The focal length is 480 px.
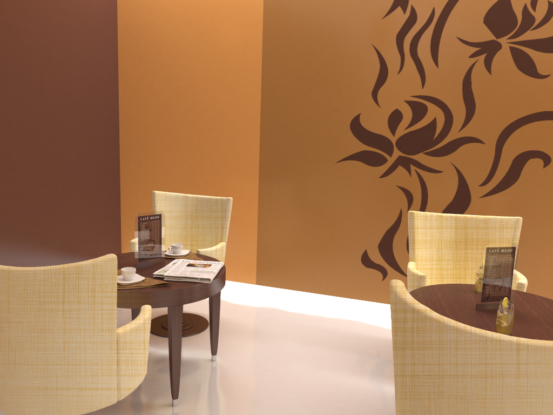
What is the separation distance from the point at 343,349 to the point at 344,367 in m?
0.26

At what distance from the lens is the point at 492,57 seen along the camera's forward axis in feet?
11.7

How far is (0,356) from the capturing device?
1860mm

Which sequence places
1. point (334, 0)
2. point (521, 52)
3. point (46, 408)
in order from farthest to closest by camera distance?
point (334, 0)
point (521, 52)
point (46, 408)

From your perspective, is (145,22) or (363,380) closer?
(363,380)

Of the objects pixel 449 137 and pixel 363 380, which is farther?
pixel 449 137

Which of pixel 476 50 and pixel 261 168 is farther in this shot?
pixel 261 168

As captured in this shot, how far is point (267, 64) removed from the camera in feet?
13.7

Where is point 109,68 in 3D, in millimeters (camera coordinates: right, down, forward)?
(-1599, -1330, 4581)

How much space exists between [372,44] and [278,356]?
8.25 feet

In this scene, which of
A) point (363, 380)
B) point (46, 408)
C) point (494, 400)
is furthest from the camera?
point (363, 380)

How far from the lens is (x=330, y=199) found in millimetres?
4141

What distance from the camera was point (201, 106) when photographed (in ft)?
14.6

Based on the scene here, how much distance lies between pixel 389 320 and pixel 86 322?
2768 mm

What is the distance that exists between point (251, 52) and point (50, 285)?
3011 millimetres

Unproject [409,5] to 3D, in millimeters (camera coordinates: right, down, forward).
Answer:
(1034, -1567, 3721)

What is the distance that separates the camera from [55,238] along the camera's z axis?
4103 mm

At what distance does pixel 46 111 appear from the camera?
3901 millimetres

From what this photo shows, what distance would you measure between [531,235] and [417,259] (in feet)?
3.43

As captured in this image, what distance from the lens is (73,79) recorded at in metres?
4.16

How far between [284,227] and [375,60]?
161 cm

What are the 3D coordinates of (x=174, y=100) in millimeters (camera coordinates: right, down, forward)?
(-969, -1015, 4534)

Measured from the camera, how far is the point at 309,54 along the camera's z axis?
13.3ft
